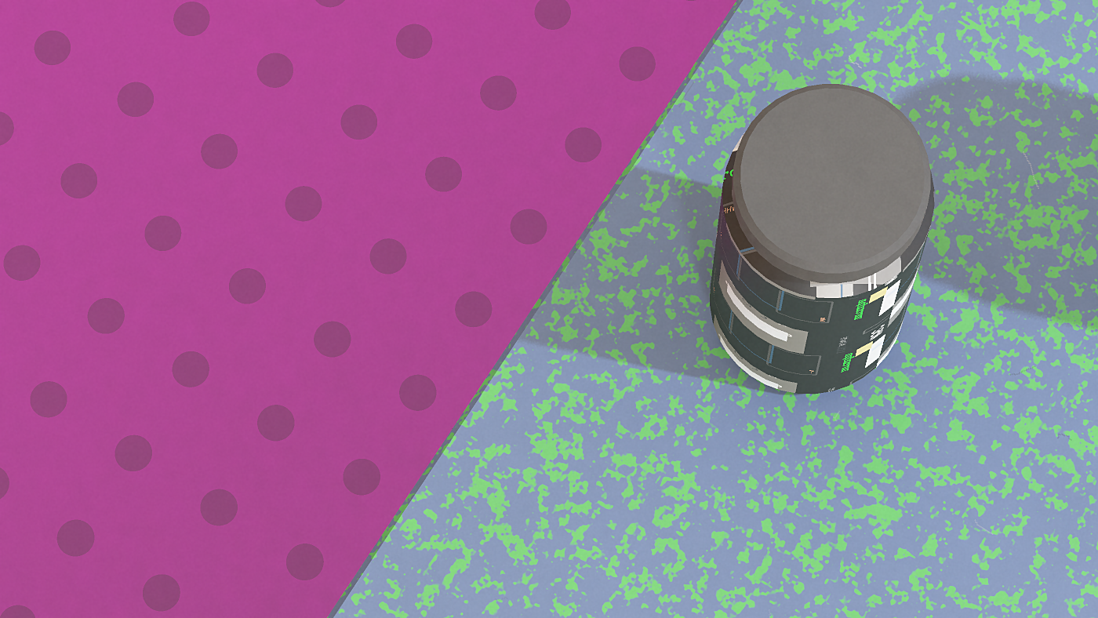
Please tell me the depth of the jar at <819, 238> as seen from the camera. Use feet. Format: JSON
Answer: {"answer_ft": 4.2}
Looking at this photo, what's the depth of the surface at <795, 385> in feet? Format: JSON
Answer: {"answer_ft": 4.6}
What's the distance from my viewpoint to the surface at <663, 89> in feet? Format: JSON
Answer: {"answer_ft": 6.8}
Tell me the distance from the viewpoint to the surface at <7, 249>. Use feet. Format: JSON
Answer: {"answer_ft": 6.7}
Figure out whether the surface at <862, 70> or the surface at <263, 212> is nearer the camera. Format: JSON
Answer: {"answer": "surface at <862, 70>"}
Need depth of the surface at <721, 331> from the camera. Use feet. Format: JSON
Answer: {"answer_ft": 4.6}
